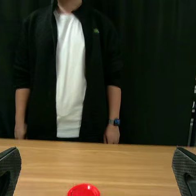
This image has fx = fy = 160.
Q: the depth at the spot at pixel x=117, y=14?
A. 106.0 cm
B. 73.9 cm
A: B
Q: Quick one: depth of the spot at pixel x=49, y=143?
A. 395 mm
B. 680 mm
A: B
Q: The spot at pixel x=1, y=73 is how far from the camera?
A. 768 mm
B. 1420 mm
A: A
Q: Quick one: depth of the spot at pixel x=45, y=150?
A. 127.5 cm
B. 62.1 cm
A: B
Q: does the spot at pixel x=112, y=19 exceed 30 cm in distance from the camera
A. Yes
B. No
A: A
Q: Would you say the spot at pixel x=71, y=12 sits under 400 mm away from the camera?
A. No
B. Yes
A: A
